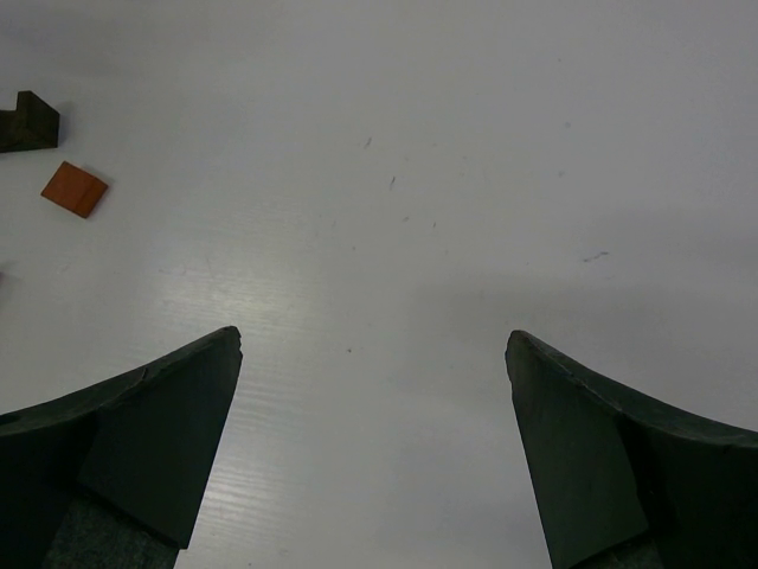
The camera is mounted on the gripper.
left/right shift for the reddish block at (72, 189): 0.218 metres left
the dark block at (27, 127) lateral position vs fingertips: 0.250 metres left
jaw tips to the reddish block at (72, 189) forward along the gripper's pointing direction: 0.175 metres
